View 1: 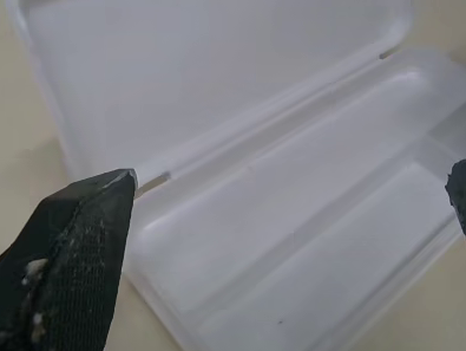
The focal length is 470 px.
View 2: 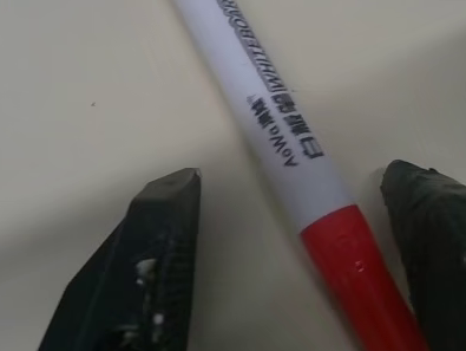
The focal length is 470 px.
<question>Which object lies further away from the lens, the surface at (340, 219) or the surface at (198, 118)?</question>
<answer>surface at (198, 118)</answer>
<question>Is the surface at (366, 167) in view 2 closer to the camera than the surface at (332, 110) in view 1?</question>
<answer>yes</answer>
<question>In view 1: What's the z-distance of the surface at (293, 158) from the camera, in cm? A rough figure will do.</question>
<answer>22</answer>
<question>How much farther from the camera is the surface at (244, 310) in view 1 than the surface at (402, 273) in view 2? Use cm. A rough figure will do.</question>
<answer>7</answer>
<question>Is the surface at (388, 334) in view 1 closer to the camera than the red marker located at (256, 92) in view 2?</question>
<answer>no</answer>
